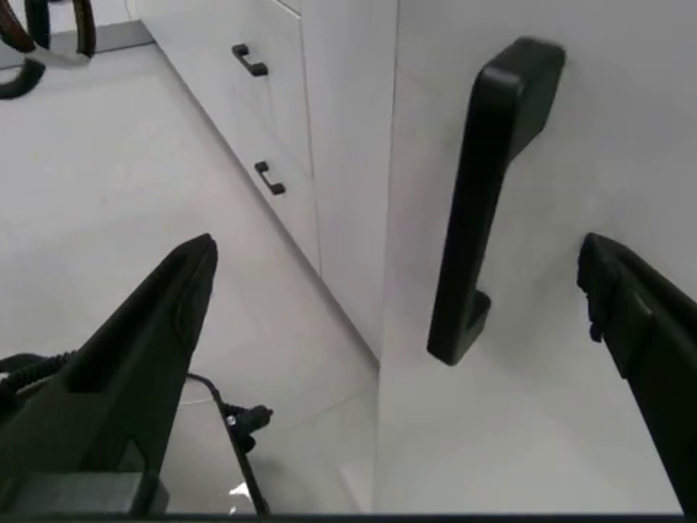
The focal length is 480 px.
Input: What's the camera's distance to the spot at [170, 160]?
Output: 1268 mm
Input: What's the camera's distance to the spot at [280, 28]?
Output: 587 mm
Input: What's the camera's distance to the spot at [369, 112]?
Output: 452 mm
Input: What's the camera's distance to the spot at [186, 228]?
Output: 1089 mm
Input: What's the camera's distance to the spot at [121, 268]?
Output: 1022 mm
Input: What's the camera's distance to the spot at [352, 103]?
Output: 482 mm
